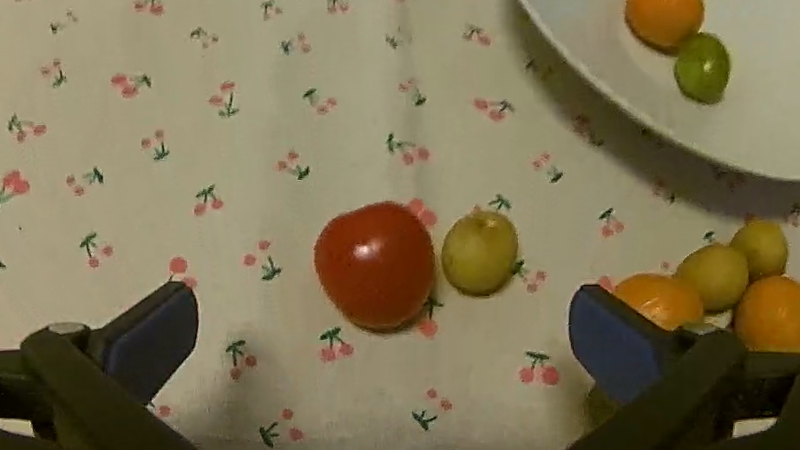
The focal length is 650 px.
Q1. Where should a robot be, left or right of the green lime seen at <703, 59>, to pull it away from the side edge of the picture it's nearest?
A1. left

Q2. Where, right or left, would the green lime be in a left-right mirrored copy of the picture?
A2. left

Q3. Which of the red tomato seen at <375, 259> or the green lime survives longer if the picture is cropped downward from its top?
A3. the red tomato

